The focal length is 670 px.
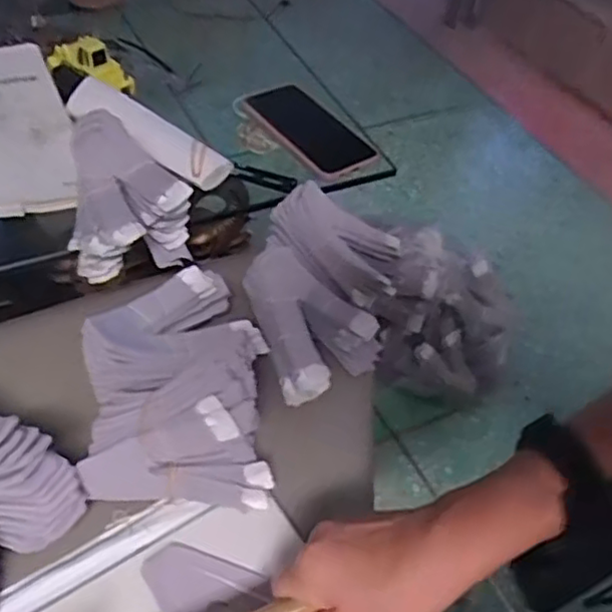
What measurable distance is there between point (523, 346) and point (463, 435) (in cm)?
23.8

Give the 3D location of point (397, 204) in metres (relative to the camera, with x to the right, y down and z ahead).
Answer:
(0.203, -0.225, 1.478)

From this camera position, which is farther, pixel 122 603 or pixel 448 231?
pixel 448 231

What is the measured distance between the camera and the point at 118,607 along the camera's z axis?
1.427ft

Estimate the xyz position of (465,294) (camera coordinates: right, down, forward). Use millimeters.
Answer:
(243, -18, 1021)

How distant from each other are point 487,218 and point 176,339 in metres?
1.084

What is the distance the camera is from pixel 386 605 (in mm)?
359

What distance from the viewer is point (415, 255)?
3.194ft

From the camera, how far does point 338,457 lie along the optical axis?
21.43 inches

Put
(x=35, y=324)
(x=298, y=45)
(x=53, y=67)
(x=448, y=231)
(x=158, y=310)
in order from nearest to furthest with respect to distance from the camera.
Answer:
(x=158, y=310), (x=35, y=324), (x=53, y=67), (x=448, y=231), (x=298, y=45)

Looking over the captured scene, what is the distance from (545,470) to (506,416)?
694 mm

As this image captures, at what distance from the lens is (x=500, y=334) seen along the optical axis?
105.9cm

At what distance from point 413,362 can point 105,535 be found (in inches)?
23.02

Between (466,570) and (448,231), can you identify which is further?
(448,231)

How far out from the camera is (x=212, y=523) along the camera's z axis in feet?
1.572

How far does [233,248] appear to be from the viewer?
84.7 centimetres

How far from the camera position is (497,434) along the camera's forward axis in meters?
1.005

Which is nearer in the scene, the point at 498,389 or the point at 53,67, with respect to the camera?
the point at 53,67

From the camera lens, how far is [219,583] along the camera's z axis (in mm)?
448

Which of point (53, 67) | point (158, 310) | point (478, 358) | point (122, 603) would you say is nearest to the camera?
point (122, 603)

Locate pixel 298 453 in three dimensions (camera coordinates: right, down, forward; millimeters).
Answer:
(-6, 117, 536)

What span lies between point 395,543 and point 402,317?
0.608 metres

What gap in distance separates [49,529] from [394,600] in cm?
23.4
